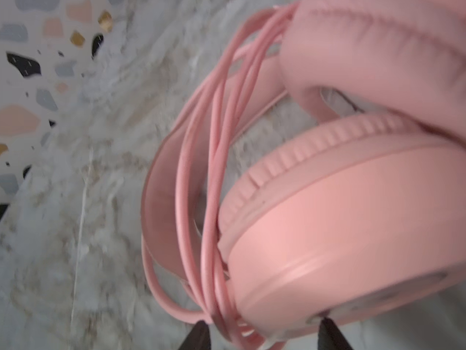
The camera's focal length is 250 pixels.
> sideways and vertical correction to aim the gripper at the pink headphones (metres)? Round it. Count right and down as positive.
[0.02, -0.06]
